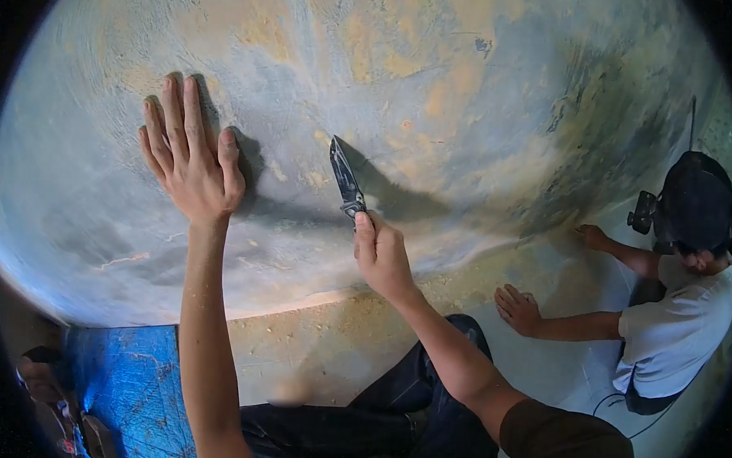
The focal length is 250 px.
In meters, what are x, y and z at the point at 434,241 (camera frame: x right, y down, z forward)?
(0.148, 0.027, 0.524)

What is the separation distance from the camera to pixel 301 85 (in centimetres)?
19.3

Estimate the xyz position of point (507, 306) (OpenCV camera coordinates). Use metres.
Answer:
(0.407, 0.226, 0.615)

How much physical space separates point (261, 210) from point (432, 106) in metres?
0.249

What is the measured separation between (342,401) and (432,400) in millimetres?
238

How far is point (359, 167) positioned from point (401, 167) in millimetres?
54

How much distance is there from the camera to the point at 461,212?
444 mm

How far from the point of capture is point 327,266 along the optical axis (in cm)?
49.7

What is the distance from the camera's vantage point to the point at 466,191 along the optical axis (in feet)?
1.271

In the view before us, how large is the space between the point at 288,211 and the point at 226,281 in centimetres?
26.6

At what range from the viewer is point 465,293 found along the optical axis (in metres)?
0.665

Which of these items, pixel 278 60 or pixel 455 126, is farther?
pixel 455 126

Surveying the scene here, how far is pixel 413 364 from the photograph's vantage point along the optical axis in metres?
0.477

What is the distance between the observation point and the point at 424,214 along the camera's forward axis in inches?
16.53

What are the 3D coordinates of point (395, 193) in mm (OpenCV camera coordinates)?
(42, -51, 355)

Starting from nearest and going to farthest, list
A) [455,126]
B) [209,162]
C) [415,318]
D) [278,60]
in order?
[278,60]
[209,162]
[455,126]
[415,318]

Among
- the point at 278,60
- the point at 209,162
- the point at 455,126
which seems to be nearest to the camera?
the point at 278,60

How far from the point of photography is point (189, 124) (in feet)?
0.559

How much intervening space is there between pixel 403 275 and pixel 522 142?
26.7cm

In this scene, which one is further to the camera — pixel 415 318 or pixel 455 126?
pixel 415 318

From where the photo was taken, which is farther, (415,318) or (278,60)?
(415,318)

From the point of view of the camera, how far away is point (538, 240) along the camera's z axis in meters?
0.690

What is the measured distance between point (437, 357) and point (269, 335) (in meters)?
0.508
